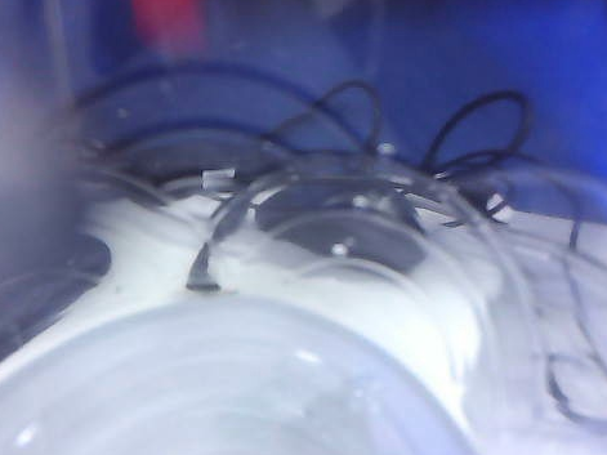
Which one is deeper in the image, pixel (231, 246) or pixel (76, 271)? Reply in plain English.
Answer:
Pixel (231, 246) is the more distant one.
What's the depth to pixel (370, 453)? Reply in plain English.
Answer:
The camera is 216 mm from pixel (370, 453).
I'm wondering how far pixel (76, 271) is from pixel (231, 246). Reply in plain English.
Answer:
~90 mm
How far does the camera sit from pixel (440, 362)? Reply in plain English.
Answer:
Estimated at 275 mm.
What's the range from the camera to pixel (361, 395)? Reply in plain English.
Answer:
Pixel (361, 395) sits about 246 mm away.
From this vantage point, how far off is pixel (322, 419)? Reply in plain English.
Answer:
I'd say 229 mm.
